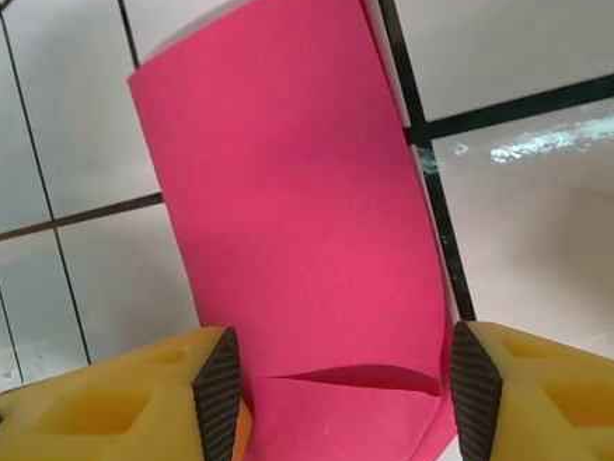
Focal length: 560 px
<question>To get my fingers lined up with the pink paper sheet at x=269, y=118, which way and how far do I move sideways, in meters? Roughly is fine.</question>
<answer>0.02 meters left.</answer>
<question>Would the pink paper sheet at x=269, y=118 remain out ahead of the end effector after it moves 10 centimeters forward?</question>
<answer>No.</answer>
